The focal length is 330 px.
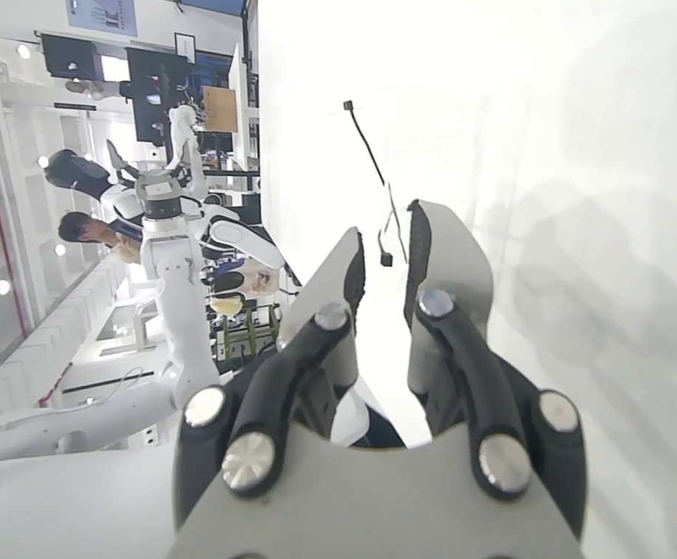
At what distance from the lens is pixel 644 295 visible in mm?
75

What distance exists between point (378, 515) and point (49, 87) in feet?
18.188

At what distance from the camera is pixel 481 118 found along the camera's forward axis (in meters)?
0.125

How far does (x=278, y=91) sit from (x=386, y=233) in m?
0.454

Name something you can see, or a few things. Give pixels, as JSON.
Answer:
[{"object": "thin black zip tie", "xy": [385, 257]}]

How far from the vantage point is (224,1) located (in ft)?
12.557

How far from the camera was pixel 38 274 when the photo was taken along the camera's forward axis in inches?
182.88

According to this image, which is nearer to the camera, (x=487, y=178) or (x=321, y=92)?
(x=487, y=178)

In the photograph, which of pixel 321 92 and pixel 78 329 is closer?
pixel 321 92

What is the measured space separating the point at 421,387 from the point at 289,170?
50.5 centimetres

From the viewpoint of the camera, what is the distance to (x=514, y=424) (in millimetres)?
61

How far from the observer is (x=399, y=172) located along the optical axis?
0.207 m

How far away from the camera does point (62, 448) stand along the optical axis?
27.02 inches

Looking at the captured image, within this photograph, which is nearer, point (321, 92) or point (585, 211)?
point (585, 211)

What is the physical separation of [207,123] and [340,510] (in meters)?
2.023

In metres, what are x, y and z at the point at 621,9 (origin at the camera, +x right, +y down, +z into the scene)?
(0.077, -0.074, 0.065)

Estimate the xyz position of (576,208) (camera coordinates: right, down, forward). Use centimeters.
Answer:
(7.6, -2.2, 8.9)

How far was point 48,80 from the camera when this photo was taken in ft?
13.139
